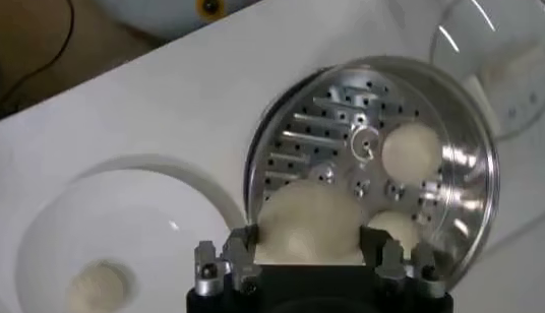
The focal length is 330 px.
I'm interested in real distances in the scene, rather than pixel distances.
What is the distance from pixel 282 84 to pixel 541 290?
2.290ft

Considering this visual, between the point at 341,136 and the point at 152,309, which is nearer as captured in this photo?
the point at 341,136

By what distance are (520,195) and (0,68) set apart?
1.587 meters

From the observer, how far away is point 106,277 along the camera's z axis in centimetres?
52.3

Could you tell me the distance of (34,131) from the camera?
1.603ft

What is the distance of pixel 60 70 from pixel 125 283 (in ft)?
3.218

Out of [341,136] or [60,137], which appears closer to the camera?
[341,136]

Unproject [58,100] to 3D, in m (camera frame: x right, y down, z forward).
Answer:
(-0.303, -0.080, 0.488)

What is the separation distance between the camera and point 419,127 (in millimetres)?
395

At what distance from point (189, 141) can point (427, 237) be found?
374 mm

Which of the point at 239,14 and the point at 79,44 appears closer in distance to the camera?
the point at 239,14

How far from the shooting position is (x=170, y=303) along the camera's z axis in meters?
0.550

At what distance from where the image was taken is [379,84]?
40.7cm

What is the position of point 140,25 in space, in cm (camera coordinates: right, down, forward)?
(-38.4, -38.2, 99.2)

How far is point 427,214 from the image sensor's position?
440 mm

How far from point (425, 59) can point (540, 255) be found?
1.561 feet

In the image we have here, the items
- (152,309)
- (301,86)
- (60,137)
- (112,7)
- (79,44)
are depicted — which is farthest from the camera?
(79,44)

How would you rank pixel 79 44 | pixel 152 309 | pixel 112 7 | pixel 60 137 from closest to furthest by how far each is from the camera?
pixel 60 137 → pixel 152 309 → pixel 112 7 → pixel 79 44

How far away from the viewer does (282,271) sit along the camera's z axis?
160 mm

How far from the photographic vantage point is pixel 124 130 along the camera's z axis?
20.00 inches

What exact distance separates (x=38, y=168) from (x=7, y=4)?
3.289 ft

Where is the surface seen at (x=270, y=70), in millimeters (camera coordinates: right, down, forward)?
(-2, -137, 530)

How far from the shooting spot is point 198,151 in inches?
20.83
